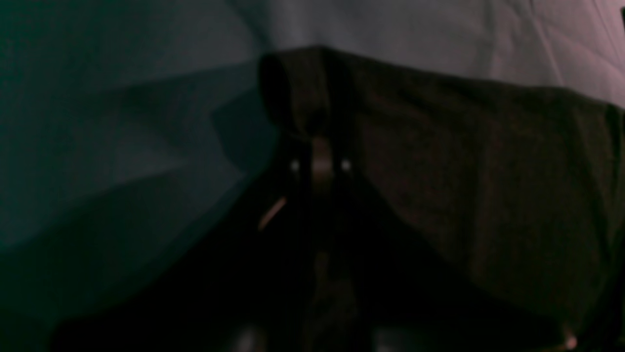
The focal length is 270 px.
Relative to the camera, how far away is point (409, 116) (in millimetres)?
147

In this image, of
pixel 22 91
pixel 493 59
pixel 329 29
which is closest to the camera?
pixel 22 91

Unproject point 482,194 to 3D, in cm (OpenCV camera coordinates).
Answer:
(10.7, 1.0, 17.2)

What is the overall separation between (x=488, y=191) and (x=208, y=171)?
172 mm

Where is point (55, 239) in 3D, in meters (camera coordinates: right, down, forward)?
(-0.092, 0.021, 0.092)

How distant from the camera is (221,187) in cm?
11.0

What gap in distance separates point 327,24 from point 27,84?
11.2 cm

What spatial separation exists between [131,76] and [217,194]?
2.06 inches

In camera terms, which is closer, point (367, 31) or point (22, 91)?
point (22, 91)

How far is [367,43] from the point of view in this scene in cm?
12.9

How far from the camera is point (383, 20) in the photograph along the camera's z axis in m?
0.13

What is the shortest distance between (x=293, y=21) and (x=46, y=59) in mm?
88

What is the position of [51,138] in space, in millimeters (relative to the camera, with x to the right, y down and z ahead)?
(-89, -13, 87)

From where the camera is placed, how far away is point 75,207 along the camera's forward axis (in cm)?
9.2

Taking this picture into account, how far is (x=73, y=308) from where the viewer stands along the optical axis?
9.7cm

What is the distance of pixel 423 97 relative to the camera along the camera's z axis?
0.486 feet

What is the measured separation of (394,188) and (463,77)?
0.08 m

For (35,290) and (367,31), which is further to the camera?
(367,31)

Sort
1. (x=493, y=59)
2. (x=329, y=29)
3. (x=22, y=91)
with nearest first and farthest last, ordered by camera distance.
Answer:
(x=22, y=91) < (x=329, y=29) < (x=493, y=59)

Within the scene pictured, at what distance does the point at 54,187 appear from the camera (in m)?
0.09

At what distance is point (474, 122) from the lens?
0.17 metres

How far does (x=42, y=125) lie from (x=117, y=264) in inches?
2.13

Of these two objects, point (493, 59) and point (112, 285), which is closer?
point (112, 285)
